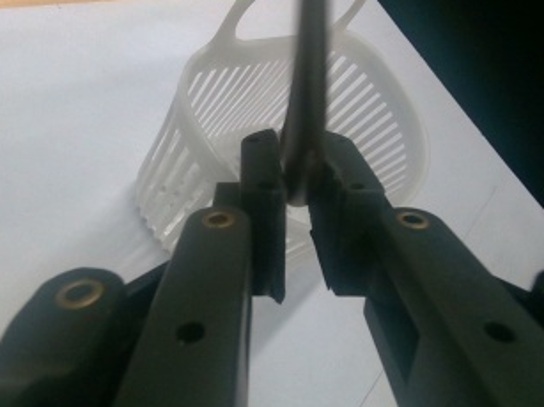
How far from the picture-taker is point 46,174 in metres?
0.19

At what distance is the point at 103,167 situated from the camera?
0.665 feet

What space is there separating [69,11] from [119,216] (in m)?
0.14

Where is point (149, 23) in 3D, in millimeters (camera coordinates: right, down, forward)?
(-86, -126, 266)

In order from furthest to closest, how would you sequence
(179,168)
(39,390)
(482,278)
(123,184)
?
1. (123,184)
2. (179,168)
3. (482,278)
4. (39,390)

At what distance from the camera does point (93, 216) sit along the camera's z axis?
0.620 feet

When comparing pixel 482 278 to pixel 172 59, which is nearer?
pixel 482 278

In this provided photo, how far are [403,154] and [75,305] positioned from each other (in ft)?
0.59

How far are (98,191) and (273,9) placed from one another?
0.850 ft

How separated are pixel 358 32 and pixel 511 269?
0.29 m

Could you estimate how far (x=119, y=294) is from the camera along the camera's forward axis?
0.206 ft

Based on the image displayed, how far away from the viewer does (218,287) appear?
63mm

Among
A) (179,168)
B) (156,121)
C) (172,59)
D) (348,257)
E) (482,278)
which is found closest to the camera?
(482,278)

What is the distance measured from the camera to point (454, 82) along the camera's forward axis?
0.65 m

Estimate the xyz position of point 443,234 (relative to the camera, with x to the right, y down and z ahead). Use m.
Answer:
(0.034, 0.006, 0.076)

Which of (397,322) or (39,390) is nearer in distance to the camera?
(39,390)

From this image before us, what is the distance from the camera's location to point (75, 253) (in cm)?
17.7

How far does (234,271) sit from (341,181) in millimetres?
36

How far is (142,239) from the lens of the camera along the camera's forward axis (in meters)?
0.20

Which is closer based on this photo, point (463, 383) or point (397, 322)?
point (463, 383)

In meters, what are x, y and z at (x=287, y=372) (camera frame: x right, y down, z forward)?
(0.008, 0.091, 0.207)

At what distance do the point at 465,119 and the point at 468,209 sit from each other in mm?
147

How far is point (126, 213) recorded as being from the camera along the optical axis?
7.83 inches
